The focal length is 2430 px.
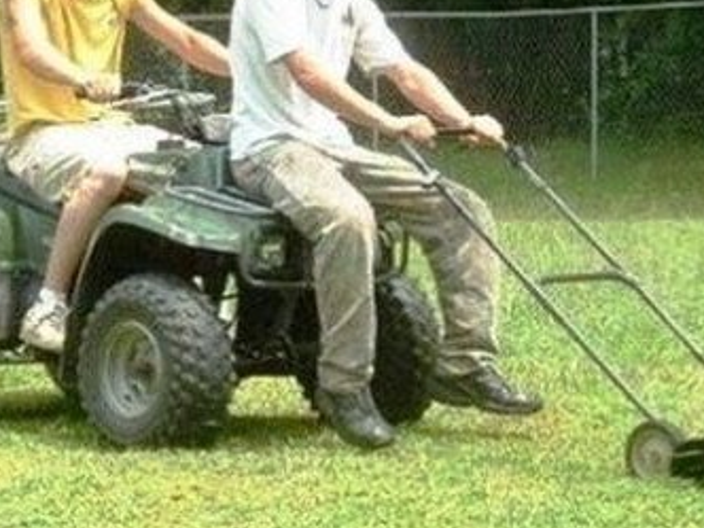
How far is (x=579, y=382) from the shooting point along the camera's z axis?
702cm

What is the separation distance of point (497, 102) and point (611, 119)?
1.09m

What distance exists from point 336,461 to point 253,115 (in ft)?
2.88

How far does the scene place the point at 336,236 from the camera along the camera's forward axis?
556cm

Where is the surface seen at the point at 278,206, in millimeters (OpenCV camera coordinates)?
(-172, -134, 5695)

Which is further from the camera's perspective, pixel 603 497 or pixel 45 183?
pixel 45 183

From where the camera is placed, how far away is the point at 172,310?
565 cm

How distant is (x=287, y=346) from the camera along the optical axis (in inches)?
240

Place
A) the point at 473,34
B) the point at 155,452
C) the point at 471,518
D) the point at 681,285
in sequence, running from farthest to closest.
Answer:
1. the point at 473,34
2. the point at 681,285
3. the point at 155,452
4. the point at 471,518

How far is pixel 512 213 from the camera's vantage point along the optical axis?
14.9 m

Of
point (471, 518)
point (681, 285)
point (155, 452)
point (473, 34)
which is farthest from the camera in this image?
point (473, 34)

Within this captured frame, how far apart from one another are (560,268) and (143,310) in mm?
5655

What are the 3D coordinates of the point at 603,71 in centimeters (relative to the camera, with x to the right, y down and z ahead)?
(199, -153, 1926)

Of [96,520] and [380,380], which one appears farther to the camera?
[380,380]

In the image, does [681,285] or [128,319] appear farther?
[681,285]

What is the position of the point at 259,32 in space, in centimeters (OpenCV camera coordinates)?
(-22, -55, 574)

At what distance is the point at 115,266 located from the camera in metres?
6.07

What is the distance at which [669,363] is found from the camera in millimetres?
7432

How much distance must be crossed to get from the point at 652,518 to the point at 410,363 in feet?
5.24

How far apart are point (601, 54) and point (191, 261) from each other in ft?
44.4

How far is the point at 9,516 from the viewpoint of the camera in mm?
4849

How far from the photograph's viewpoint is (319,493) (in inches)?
200

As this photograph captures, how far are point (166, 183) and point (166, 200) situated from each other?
121 millimetres
